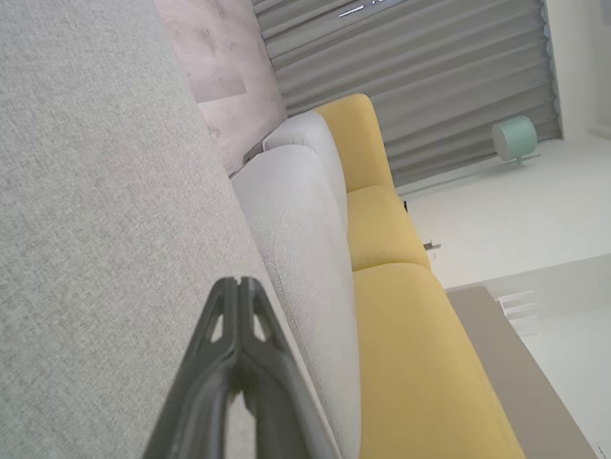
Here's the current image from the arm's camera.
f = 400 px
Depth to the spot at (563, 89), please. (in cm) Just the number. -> 346
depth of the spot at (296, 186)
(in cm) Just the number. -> 101
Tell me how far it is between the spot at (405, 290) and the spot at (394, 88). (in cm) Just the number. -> 246
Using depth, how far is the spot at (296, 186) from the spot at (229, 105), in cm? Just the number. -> 102
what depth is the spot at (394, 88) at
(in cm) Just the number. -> 355
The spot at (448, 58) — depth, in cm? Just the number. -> 346
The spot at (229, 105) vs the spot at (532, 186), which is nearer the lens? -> spot at (229, 105)
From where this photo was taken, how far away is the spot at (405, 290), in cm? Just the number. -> 155
